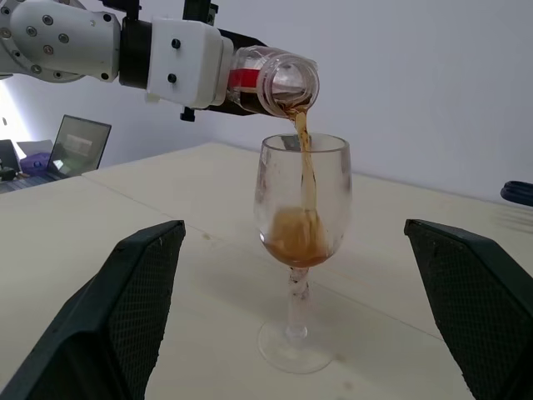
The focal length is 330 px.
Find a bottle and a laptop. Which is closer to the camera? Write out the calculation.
Bottle: at (272, 81), depth: about 20.1 cm
Laptop: at (82, 137), depth: about 105.5 cm
Compare the depths: 20.1 < 105.5
Closer: bottle
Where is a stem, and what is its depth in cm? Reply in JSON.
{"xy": [298, 285], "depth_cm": 26.7}
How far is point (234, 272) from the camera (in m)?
0.392
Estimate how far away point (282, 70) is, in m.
0.199
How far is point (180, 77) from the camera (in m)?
0.192
